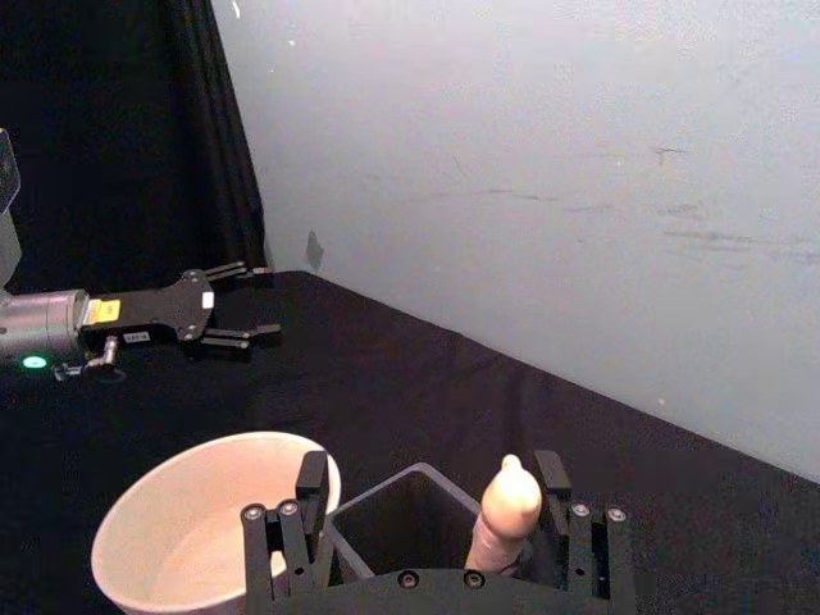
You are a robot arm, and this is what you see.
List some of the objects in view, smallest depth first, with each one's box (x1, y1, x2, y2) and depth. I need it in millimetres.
beige rubber object: [465, 455, 542, 573]; 151 mm
black square container: [324, 464, 480, 583]; 221 mm
beige rubber object: [91, 432, 323, 615]; 309 mm
black curtain: [0, 0, 264, 292]; 895 mm

